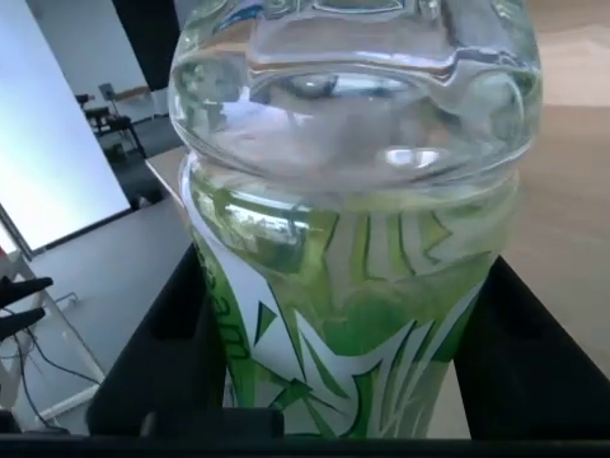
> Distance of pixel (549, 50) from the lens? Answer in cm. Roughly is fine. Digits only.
57
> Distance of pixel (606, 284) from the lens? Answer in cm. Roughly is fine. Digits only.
28
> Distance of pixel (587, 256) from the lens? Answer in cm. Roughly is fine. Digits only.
31
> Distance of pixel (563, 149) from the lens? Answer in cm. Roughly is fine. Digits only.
47
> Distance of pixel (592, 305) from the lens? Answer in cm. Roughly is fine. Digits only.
27
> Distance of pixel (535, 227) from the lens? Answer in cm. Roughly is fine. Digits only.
36
